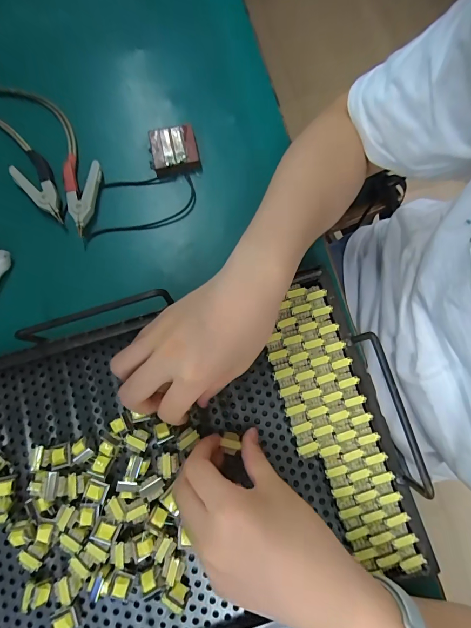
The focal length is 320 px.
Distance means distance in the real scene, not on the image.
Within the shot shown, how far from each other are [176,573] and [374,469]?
18.3cm

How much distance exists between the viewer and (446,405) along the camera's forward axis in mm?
371

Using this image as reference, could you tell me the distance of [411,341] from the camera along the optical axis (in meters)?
0.401

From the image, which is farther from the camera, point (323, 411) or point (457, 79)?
point (323, 411)

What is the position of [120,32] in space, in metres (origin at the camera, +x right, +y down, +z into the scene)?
(-0.157, -0.384, 0.442)

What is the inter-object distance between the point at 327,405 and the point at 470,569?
1.075m

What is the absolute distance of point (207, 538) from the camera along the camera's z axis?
0.656 ft

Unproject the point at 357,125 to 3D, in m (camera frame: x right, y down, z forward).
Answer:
(0.113, -0.175, 0.300)

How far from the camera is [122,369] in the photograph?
0.234 metres

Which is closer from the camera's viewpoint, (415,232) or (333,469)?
(333,469)

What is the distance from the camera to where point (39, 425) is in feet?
0.965

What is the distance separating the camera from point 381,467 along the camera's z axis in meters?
0.275

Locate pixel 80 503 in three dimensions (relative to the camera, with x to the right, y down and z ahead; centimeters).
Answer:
(-12.9, 15.8, 27.1)

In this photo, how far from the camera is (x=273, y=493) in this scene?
226 mm

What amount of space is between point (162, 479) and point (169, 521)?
34mm

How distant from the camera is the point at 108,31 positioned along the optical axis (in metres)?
0.445

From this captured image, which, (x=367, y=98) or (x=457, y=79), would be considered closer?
(x=457, y=79)

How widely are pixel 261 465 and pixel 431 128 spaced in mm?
289

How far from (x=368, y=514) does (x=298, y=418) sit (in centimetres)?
9.4

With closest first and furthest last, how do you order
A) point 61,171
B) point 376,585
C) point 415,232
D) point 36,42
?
point 376,585 < point 61,171 < point 415,232 < point 36,42

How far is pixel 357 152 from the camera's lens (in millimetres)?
311

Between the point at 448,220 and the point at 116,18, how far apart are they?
0.485 m

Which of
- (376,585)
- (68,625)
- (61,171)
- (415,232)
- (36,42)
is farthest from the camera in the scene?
(36,42)
